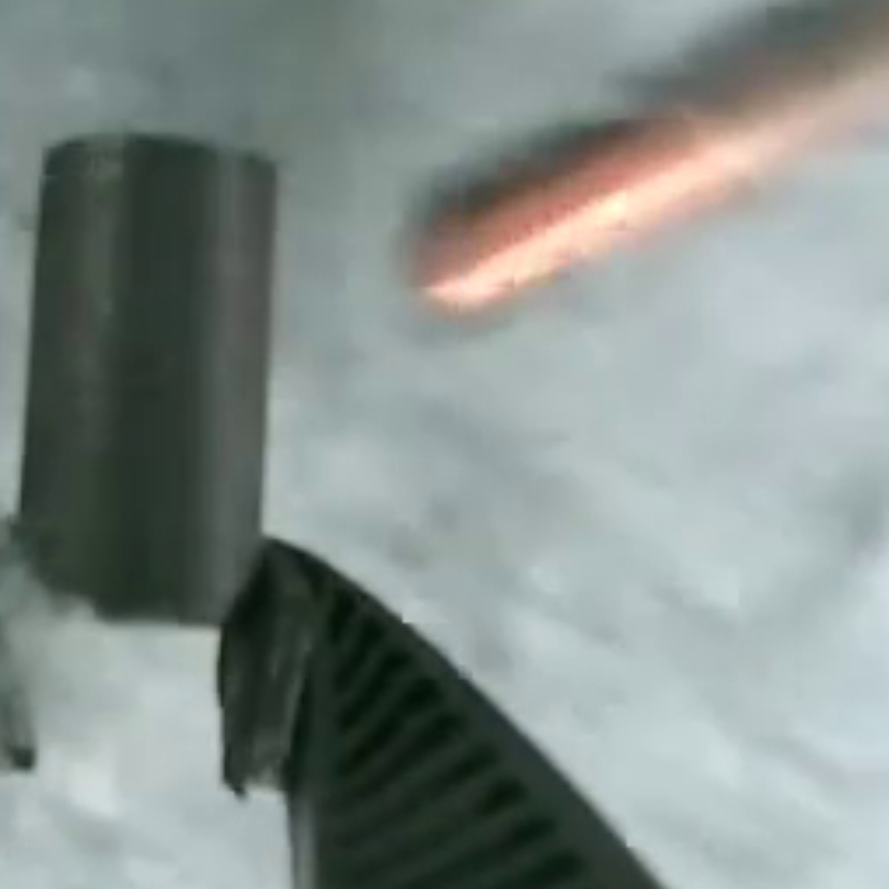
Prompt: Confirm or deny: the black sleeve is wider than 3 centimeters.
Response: no

